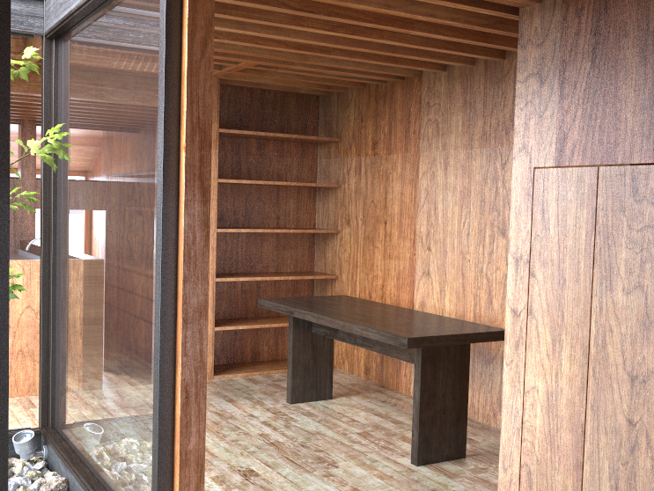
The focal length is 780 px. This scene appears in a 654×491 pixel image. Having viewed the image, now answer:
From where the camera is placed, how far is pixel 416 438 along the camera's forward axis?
4.12 metres

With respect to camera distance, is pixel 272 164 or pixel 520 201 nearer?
pixel 520 201

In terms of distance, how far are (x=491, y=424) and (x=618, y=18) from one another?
2.73 metres

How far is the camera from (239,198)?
6.43 m

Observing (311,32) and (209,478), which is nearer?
(209,478)

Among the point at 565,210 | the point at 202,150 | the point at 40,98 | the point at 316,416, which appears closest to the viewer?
the point at 202,150

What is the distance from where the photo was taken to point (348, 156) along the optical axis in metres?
6.39

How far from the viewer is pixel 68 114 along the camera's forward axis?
421 cm

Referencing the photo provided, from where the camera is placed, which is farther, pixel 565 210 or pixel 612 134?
pixel 565 210

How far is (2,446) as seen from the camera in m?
2.49

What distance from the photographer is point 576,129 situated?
3341mm

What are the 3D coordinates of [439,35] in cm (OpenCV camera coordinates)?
(61, -113, 423)

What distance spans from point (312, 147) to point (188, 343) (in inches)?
166

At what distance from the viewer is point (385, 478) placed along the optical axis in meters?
3.93

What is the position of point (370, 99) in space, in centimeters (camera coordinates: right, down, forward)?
(34, -114, 612)

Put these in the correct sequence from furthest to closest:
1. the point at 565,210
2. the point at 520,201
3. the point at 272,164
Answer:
the point at 272,164 → the point at 520,201 → the point at 565,210

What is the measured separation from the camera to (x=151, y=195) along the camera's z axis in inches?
119

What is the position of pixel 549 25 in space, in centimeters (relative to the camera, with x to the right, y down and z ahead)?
(98, -97, 347)

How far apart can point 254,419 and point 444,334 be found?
1.52 m

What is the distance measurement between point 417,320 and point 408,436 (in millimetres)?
725

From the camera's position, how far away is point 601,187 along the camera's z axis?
10.6 feet

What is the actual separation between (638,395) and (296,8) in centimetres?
231

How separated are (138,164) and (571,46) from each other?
1896mm
